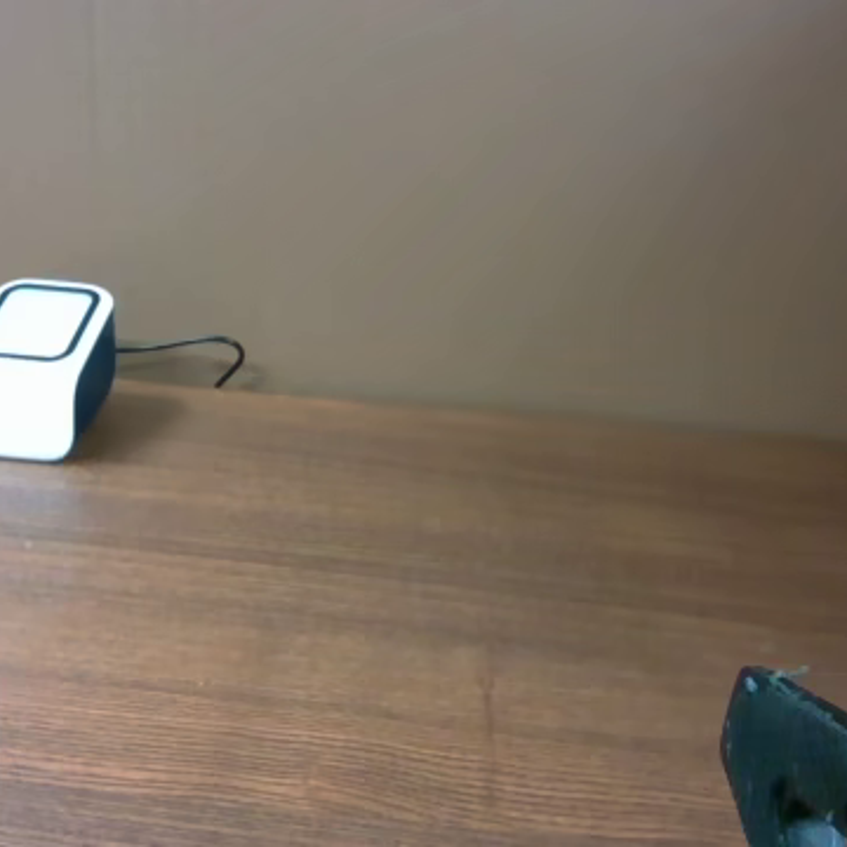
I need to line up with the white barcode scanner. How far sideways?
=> 21 cm to the left
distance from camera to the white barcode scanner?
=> 49 cm
